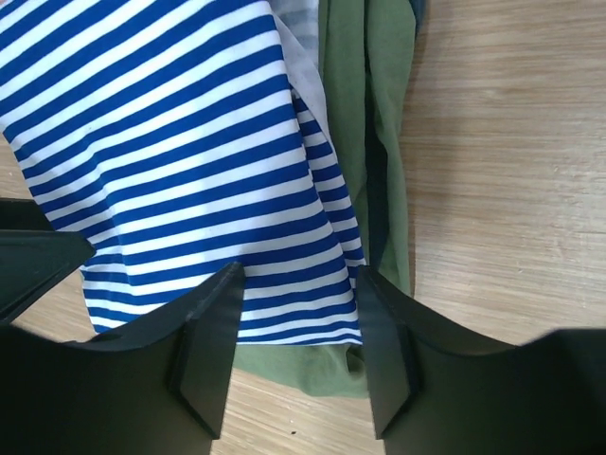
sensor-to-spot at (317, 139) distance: 13 cm
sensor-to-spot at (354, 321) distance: 15 cm
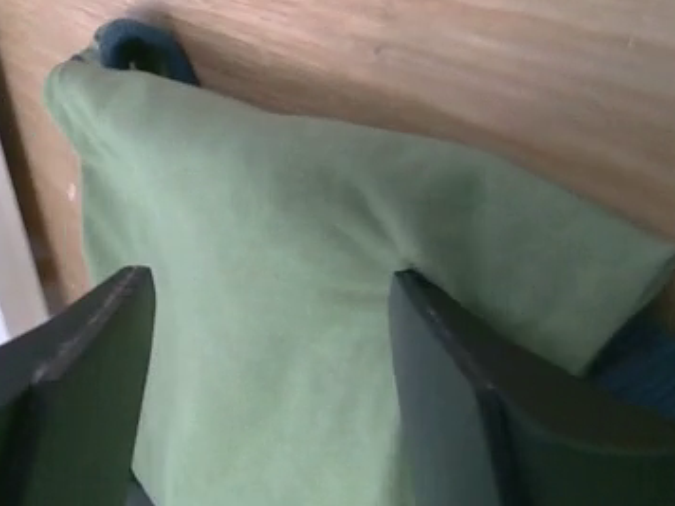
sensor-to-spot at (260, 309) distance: 19 cm
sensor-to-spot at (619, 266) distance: 12 cm
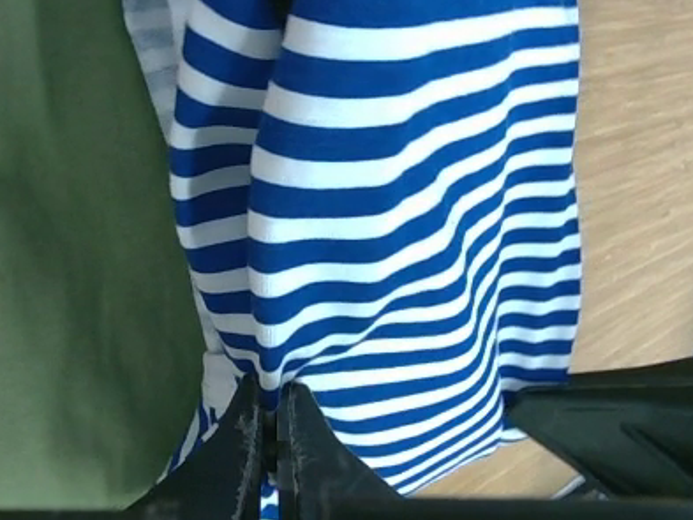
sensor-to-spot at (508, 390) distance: 24 cm
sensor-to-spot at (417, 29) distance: 14 cm
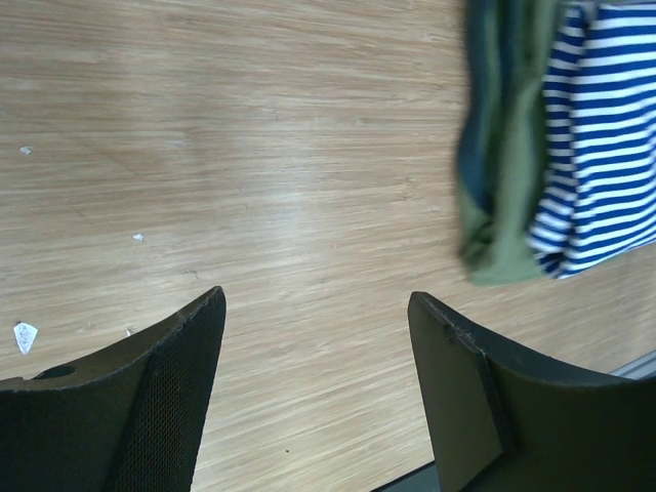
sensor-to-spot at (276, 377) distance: 28 cm
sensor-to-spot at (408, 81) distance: 25 cm
